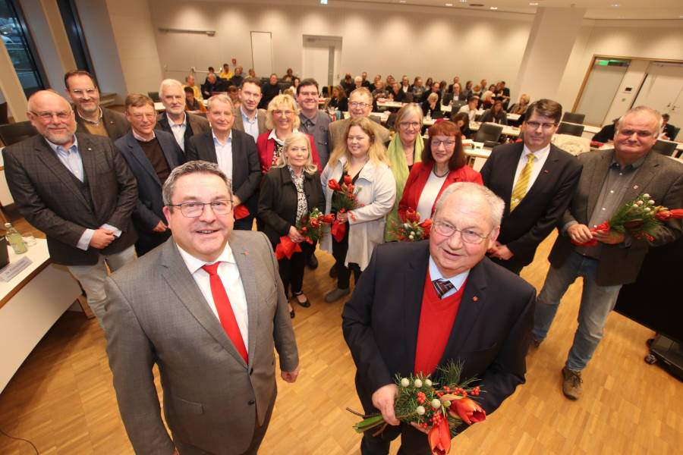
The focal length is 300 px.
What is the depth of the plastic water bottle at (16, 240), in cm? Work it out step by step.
Edge pixels: (5, 223), (23, 253)
Actual size ≈ 30.4 cm
Size in the image = √((23 − 5)² + (253 − 223)²) = 35 px
Depth = focal length × actual size / size in the image = 300 × 30.4 / 35 = 260.6 cm
